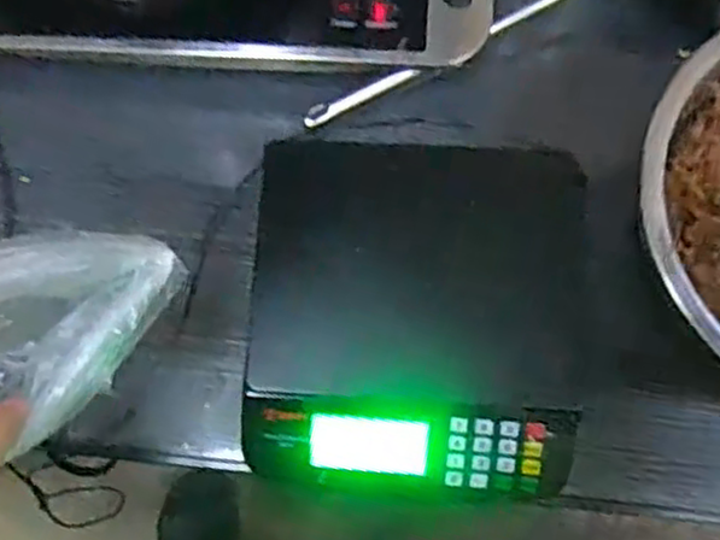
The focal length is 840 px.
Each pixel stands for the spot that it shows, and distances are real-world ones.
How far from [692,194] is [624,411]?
0.493 ft

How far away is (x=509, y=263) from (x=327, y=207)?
0.442ft

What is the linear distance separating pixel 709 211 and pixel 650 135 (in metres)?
0.071

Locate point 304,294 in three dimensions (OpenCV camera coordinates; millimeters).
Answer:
(-39, 17, 579)

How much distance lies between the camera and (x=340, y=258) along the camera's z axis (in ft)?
1.930

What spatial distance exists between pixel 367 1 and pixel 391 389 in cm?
28.5

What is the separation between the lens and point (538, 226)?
59.9 centimetres

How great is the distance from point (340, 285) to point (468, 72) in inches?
7.60

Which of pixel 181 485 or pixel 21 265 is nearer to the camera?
pixel 21 265

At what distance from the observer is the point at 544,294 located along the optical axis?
59.4cm

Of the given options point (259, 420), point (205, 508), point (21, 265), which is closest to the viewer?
point (21, 265)

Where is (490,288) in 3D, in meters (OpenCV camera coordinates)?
(0.092, 0.013, 0.598)

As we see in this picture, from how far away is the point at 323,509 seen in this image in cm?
122.2

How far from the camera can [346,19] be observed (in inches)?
24.66

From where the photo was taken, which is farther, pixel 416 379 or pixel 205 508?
pixel 205 508

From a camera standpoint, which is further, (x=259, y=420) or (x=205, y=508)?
(x=205, y=508)

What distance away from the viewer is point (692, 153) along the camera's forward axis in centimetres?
57.7

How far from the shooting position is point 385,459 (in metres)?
0.554

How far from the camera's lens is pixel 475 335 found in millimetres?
594

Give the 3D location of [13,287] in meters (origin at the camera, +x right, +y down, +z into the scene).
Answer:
(-0.163, 0.008, 0.386)

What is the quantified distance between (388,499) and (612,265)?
0.758 meters

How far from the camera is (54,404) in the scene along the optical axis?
401 mm

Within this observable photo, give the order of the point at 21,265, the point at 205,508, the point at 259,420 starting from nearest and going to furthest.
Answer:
the point at 21,265, the point at 259,420, the point at 205,508
